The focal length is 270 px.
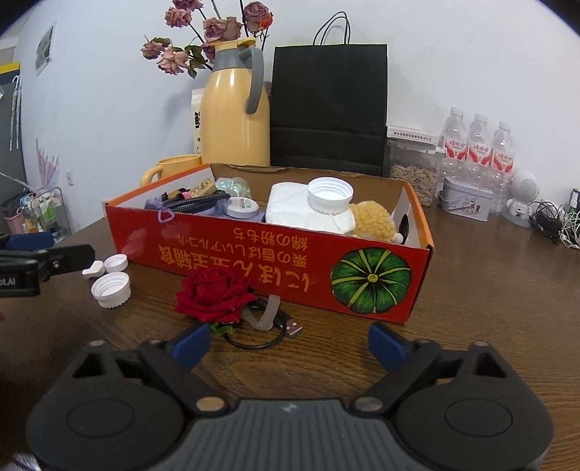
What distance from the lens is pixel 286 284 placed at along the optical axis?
217 millimetres

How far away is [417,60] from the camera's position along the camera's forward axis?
446 millimetres

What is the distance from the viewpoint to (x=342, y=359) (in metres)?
0.175

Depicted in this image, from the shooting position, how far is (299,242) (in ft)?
0.631

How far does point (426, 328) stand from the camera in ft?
0.656

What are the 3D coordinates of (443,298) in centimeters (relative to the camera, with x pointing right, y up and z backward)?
(15.0, -3.7, -23.3)

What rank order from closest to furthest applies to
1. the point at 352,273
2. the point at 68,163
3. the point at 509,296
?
the point at 352,273 < the point at 509,296 < the point at 68,163

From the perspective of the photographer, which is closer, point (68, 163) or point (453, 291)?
point (453, 291)

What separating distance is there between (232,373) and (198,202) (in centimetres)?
18.7

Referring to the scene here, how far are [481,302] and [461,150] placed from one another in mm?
419

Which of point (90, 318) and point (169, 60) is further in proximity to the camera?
point (169, 60)

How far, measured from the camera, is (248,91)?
1.344 feet

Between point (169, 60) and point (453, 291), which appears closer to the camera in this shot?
point (453, 291)

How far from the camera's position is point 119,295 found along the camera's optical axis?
209mm

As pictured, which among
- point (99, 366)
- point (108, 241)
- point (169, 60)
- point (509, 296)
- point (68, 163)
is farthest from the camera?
point (68, 163)

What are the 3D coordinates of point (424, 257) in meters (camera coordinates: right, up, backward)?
(0.091, 0.002, -0.168)

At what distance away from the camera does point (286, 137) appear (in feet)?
1.813

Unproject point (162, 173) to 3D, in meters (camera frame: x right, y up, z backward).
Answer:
(-0.252, 0.173, -0.467)

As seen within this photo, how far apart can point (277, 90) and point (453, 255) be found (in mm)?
487

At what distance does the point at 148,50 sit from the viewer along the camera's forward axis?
18.30 inches

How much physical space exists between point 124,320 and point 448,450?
0.237 meters

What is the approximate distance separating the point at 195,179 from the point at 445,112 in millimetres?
567

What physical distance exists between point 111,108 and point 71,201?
0.772 m
